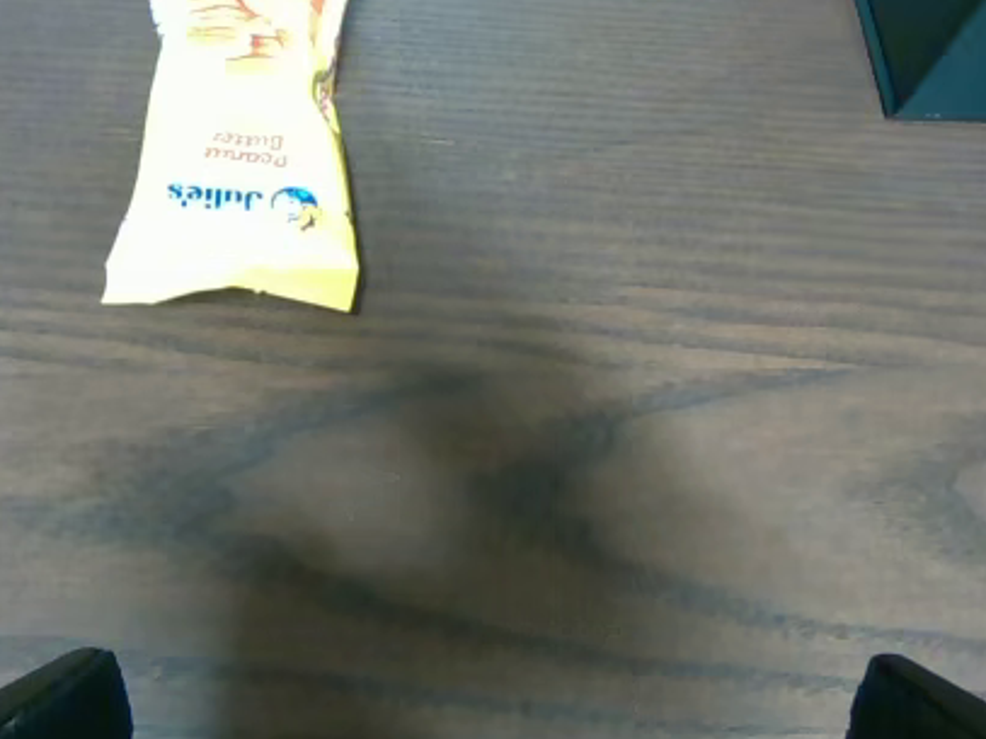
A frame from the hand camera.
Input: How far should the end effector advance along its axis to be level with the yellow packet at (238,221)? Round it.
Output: I'd say 14 centimeters.
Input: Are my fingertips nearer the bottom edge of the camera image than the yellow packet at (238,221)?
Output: Yes.
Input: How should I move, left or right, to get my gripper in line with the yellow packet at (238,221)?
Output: Going by the photo, left.
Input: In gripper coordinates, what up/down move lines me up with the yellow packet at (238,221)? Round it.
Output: Move 3 centimeters up.
